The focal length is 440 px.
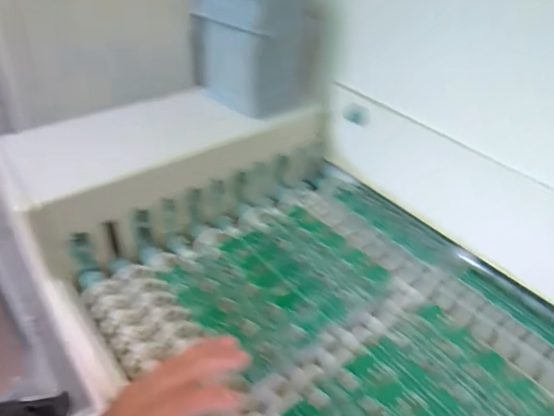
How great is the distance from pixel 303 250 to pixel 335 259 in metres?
0.040

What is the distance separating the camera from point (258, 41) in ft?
1.662

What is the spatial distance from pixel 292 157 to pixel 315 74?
0.122 metres

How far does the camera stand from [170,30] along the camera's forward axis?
0.816 meters

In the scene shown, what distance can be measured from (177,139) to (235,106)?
93 millimetres

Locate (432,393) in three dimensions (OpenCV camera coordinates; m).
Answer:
(0.139, 0.165, 0.388)

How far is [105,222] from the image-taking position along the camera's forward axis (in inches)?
18.90

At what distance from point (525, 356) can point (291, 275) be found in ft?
0.829

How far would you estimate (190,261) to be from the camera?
0.498m

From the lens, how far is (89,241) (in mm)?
478

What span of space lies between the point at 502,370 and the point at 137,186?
0.412 metres

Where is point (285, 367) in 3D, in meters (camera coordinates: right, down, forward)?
(0.008, 0.148, 0.404)

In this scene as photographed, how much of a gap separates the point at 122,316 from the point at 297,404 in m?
0.197

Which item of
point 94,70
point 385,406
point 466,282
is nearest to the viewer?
point 385,406

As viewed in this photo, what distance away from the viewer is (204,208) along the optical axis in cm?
56.5

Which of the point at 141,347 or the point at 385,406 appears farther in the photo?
the point at 141,347

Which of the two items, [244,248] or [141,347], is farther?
[244,248]

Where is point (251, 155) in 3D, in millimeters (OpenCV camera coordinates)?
(-33, -68, 569)

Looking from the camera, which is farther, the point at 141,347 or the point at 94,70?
the point at 94,70

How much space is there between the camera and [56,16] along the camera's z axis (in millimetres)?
756

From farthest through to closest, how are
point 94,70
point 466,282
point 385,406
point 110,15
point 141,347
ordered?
point 94,70 > point 110,15 > point 466,282 > point 141,347 > point 385,406

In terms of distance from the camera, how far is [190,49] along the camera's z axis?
87.2 centimetres

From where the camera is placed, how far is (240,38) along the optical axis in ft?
1.706
